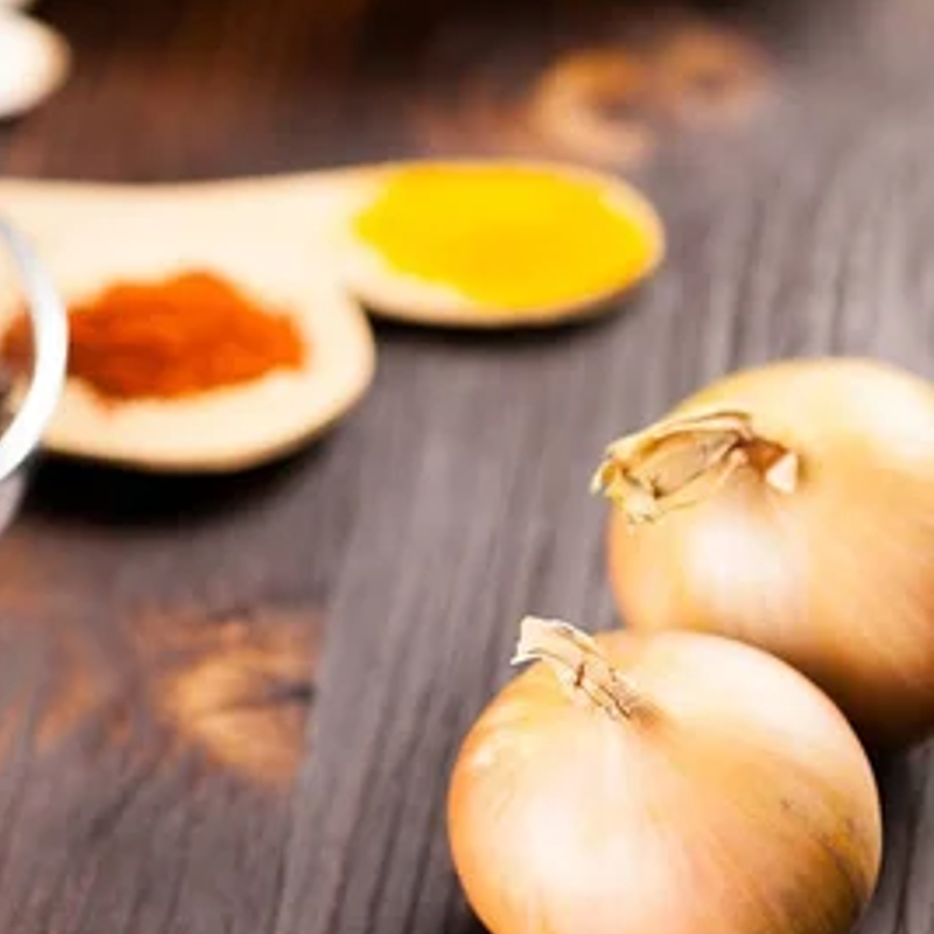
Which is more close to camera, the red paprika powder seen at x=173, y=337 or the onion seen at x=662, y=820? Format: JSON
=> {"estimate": "onion"}
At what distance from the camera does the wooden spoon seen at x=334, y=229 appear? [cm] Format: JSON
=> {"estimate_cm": 82.5}
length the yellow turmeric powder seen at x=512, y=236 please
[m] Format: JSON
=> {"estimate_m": 0.060}
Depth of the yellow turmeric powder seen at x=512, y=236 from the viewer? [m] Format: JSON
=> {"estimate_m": 0.824}
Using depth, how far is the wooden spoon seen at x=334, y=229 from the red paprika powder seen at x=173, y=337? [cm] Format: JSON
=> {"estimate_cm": 4.7}
